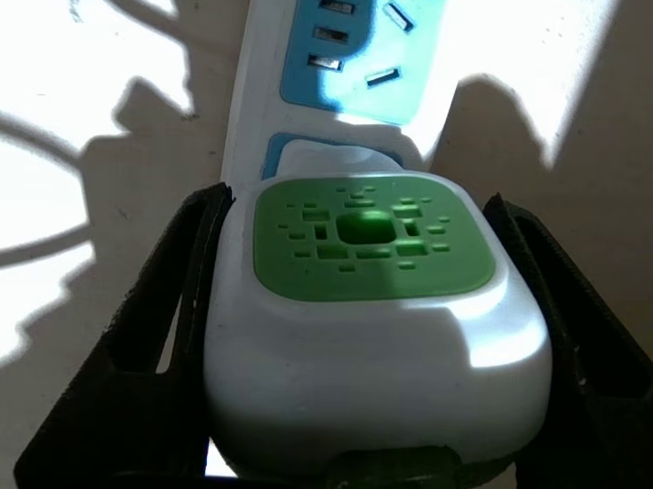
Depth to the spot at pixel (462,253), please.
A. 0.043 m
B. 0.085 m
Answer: B
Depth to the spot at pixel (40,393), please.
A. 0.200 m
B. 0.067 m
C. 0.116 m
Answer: A
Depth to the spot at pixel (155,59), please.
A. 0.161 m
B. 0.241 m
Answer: A
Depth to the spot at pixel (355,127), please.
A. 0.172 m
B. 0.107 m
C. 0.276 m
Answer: A
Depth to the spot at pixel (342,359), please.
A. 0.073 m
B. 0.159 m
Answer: A
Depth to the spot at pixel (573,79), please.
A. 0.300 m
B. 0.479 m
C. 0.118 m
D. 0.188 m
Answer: D
